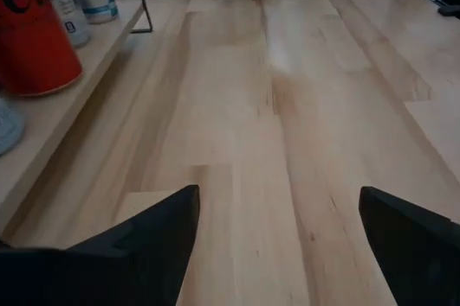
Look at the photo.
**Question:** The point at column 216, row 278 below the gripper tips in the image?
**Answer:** yep

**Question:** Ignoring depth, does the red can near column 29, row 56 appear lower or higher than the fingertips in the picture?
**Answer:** higher

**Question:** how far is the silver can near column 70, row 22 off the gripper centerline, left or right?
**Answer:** left: 22.1 centimeters

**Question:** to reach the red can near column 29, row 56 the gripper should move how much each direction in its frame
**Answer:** left: 19.6 centimeters, up: 5.2 centimeters, forward: 13.8 centimeters

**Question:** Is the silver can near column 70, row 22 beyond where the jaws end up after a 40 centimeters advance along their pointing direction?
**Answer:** nope

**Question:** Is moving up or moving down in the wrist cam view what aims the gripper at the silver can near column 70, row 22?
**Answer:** up

